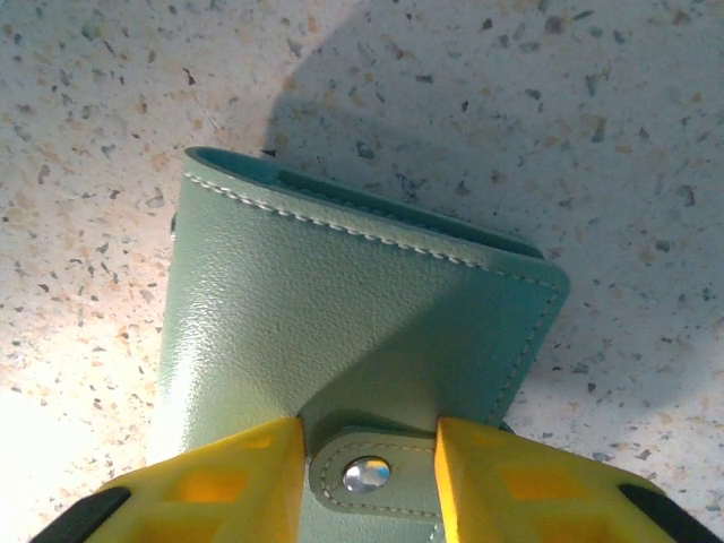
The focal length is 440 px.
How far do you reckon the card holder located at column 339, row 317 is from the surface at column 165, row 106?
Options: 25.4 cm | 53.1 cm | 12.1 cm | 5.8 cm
5.8 cm
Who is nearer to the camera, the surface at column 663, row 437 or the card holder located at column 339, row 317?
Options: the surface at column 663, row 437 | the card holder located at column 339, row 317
the card holder located at column 339, row 317
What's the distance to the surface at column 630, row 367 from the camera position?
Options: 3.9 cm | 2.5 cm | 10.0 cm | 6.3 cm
10.0 cm
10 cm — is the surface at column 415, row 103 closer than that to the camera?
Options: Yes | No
Yes
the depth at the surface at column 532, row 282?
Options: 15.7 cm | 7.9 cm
7.9 cm
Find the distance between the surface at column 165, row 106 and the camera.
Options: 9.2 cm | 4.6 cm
9.2 cm
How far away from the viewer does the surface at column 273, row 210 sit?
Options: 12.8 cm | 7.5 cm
7.5 cm
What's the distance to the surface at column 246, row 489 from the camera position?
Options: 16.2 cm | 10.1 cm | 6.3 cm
6.3 cm
